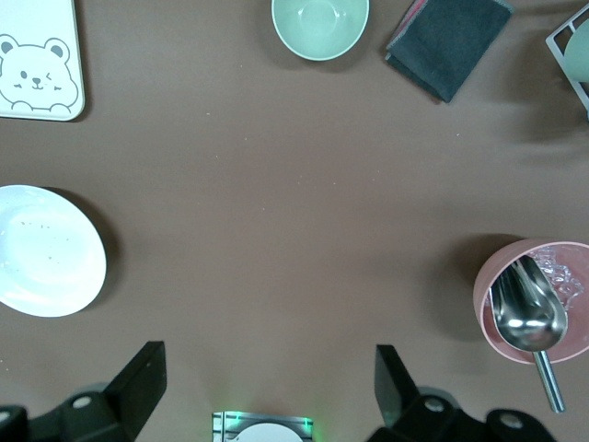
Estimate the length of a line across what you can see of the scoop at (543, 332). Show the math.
Real size ≈ 8.6 cm
Endpoints: (519, 349), (567, 317)
Size in pixels = √((567 - 519)² + (349 - 317)²) = 58 px
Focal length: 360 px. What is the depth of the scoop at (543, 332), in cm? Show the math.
Depth = focal length · real size / size in pixels = 360 · 8.6 / 58 = 53.4 cm
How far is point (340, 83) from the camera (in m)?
0.513
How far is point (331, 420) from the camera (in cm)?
69.3
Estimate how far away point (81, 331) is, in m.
0.642
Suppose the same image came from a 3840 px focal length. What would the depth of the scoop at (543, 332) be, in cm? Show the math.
Depth = focal length · real size / size in pixels = 3840 · 8.6 / 58 = 569.4 cm
